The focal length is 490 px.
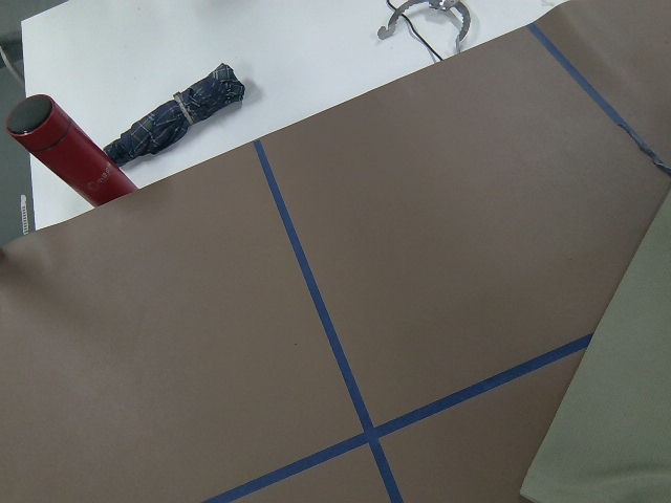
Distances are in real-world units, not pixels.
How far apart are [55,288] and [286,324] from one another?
30.4 centimetres

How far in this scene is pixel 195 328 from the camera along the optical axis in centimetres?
54.6

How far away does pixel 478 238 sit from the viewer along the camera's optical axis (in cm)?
53.4

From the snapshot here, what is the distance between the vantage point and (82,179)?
632 mm

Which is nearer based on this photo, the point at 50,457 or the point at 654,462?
the point at 654,462

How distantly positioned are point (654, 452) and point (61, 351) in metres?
0.612

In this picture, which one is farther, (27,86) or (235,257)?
(27,86)

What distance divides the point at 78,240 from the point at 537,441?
57.8 cm

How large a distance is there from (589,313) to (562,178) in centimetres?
15.9

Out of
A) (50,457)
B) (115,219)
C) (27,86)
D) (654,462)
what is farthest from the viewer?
(27,86)

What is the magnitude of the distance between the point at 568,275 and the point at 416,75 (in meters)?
0.327

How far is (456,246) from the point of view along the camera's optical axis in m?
0.534

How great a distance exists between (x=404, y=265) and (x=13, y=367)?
466 mm

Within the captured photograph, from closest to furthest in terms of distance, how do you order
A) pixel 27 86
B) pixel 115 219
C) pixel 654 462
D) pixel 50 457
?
pixel 654 462 → pixel 50 457 → pixel 115 219 → pixel 27 86

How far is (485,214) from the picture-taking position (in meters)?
0.545

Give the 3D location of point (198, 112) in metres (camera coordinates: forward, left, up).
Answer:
(0.800, 0.225, 0.233)

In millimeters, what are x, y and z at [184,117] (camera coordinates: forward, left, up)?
(791, 246, 222)

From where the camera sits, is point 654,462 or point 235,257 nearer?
point 654,462

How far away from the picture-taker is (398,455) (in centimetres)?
45.4

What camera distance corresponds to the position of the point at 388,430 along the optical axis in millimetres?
465

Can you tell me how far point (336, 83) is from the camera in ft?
2.650

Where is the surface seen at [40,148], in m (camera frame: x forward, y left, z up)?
(0.573, 0.348, 0.125)

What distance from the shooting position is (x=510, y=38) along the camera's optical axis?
65.1cm
